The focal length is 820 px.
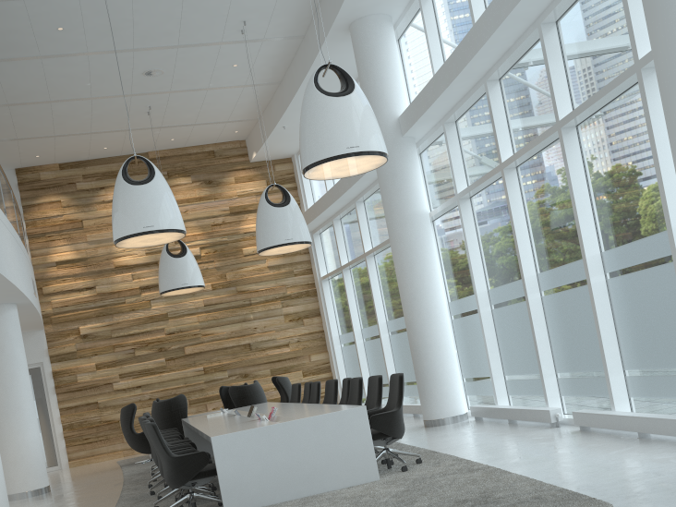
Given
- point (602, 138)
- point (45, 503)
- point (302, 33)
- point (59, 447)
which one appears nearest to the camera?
point (602, 138)

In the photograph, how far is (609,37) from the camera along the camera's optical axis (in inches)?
303

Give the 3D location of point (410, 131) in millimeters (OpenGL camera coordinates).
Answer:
(1054, 1751, -12141)

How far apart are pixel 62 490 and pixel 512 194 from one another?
832 centimetres

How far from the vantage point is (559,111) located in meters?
8.54

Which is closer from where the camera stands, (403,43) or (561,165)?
(561,165)

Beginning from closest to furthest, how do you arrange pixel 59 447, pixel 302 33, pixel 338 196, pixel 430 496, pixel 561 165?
1. pixel 430 496
2. pixel 561 165
3. pixel 302 33
4. pixel 338 196
5. pixel 59 447

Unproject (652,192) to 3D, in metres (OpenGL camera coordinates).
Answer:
(2.78, 0.53, -7.32)

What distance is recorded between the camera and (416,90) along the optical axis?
42.8ft

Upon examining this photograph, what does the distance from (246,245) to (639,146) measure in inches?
501

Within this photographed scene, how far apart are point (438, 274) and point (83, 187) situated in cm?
983

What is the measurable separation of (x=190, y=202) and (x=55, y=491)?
318 inches

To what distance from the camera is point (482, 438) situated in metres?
9.47

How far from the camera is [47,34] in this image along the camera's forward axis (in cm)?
1249

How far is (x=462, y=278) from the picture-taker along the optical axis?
40.3 ft

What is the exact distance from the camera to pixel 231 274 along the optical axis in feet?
62.4

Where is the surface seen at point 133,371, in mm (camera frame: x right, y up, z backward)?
(-4580, -2643, -18217)

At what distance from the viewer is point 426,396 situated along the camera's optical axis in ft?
39.2

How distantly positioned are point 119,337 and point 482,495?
13.7 m

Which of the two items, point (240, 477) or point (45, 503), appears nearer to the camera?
point (240, 477)

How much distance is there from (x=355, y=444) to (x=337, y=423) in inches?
10.5

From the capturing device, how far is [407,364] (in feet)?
49.8
